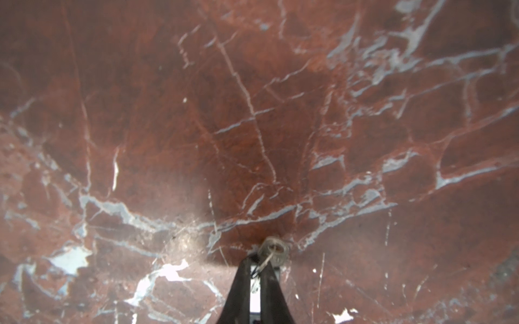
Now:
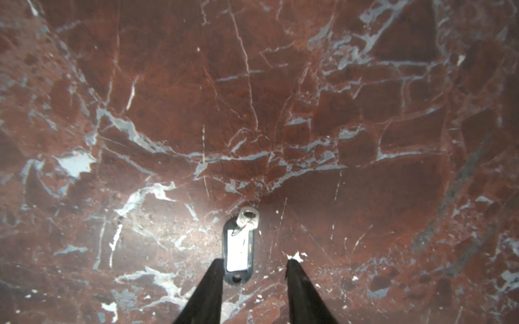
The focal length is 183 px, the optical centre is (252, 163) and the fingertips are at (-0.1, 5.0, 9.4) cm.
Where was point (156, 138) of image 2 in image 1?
[154, 216]
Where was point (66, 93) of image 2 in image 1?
[40, 186]
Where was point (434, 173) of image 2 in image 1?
[516, 190]
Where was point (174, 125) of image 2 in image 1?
[173, 196]
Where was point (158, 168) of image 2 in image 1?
[164, 248]
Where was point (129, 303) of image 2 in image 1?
out of view
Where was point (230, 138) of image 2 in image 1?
[244, 198]
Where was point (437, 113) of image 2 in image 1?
[516, 113]
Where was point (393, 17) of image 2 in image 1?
out of view
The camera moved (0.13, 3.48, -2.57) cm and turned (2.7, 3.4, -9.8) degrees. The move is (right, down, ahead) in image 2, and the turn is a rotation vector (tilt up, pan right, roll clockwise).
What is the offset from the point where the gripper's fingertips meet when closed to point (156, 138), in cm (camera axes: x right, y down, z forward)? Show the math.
In image 1: (154, 216)
Lens distortion: small
With the camera's turn undone = (154, 216) rotated by (-2.7, -3.4, 9.8) degrees = (129, 208)
Shift in y = 208 - 138 = 70 px
Pixels from centre = 208 - 163 = 45 px
Depth = (focal length · move down - pixels from centre · move ahead) / shift = (183 · 3.48 - 45 · (-2.57)) / 70 = (636.84 - (-115.65)) / 70 = 752.49 / 70 = 10.7 cm
Right of the camera = (x - centre x) · depth / focal length = (156 - 252) · 10.7 / 183 = -5.6 cm
Down from the camera = (y - centre y) · depth / focal length = (138 - 163) · 10.7 / 183 = -1.5 cm
Offset = (right, down, depth) - fingertips = (-5.6, -1.5, 10.7) - (-0.1, 5.0, 9.4) = (-5.5, -6.5, 1.3) cm
Would the fingertips close on that exact spot? no
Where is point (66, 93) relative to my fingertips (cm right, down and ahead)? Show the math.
In image 1: (40, 186)
Lens distortion: small, but non-square pixels can throw off triangulation
Estimated depth ≈ 10.7 cm
Right of the camera ≈ -10.9 cm
Down from the camera ≈ -3.9 cm
Offset = (right, down, depth) - fingertips = (-10.9, -3.9, 10.7) - (-0.1, 5.0, 9.4) = (-10.8, -8.9, 1.3) cm
Would the fingertips close on that exact spot? no
